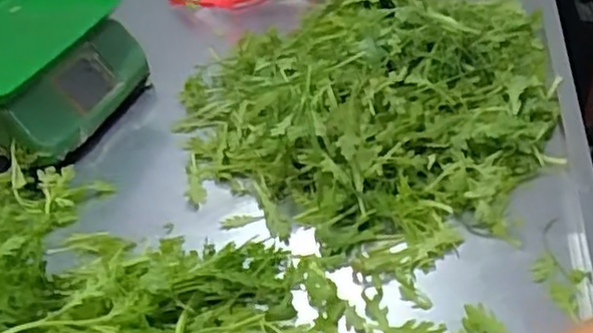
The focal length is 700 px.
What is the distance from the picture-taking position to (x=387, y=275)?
1.959ft

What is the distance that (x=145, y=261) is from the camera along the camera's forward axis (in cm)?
62.3

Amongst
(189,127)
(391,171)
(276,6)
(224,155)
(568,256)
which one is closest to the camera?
(568,256)

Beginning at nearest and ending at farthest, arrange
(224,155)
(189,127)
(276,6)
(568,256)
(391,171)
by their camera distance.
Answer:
(568,256), (391,171), (224,155), (189,127), (276,6)

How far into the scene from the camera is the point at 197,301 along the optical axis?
562 mm

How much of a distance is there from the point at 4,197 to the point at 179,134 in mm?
199

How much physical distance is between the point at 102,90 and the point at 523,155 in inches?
18.78

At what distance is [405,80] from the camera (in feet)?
2.401

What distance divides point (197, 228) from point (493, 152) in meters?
0.292

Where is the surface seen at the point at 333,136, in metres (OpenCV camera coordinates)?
(0.035, -0.028, 0.661)

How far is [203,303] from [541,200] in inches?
12.27

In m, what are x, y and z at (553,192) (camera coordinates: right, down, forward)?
(0.232, 0.023, 0.635)

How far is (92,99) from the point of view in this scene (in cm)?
80.3

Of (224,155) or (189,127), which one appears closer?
(224,155)

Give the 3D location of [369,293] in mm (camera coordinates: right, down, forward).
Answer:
(59, 102, 572)

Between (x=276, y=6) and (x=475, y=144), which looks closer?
(x=475, y=144)

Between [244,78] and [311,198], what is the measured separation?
0.718 feet

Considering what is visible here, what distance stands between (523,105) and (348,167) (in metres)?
0.209

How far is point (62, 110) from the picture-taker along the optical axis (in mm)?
765

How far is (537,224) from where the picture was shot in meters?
0.611

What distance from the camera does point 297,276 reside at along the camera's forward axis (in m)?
0.603

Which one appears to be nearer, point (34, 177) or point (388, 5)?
point (34, 177)

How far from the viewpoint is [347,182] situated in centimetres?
64.2
